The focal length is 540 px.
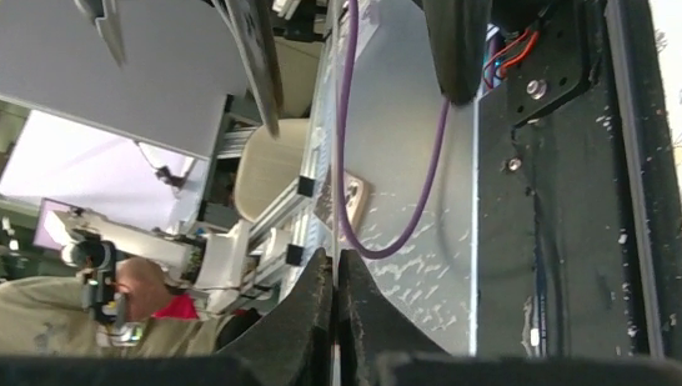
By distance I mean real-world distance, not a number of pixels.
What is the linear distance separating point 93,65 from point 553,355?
224.0 centimetres

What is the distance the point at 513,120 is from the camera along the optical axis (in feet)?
1.30

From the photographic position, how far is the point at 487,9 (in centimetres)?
11.0

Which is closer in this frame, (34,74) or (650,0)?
(650,0)

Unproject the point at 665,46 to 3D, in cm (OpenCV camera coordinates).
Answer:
(18.2, -8.2, 30.0)

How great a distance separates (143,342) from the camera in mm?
1011

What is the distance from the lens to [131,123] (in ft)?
7.21

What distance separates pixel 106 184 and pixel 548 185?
3042mm

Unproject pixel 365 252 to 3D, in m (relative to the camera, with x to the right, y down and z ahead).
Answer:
(0.025, 0.061, 0.554)

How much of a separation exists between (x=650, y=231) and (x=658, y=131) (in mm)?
55

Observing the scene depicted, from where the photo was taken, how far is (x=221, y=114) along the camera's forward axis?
2295 millimetres

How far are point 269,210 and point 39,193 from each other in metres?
2.58

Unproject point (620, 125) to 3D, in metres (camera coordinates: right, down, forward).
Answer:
(0.163, -0.039, 0.314)

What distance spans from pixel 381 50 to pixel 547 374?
0.71m

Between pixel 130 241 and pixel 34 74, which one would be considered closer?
pixel 130 241

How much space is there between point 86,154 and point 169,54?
1075mm

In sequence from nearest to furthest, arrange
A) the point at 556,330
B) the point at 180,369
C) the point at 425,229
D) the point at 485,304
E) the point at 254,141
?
the point at 180,369, the point at 556,330, the point at 485,304, the point at 425,229, the point at 254,141

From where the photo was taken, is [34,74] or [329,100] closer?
[329,100]

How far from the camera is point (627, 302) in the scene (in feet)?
0.91

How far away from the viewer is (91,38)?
2.16 m

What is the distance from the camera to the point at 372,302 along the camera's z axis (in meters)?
0.10

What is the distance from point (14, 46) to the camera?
2.08 m

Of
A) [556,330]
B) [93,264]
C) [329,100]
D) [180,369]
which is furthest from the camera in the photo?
[93,264]
